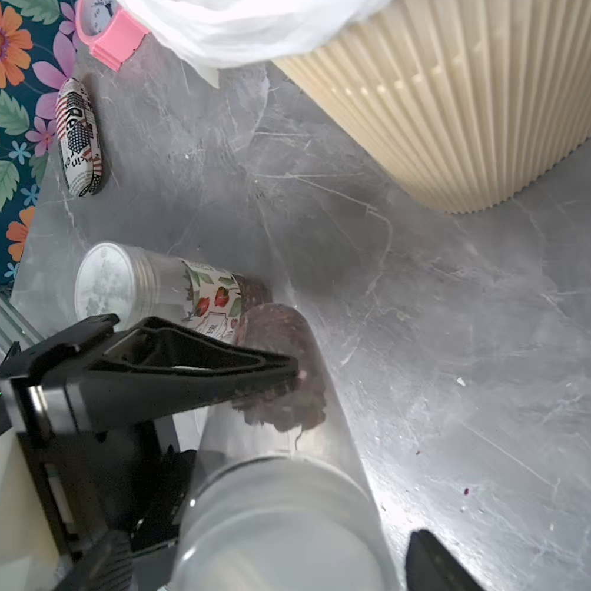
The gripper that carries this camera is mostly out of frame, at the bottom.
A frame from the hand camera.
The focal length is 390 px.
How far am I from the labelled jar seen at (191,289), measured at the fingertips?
0.214 meters
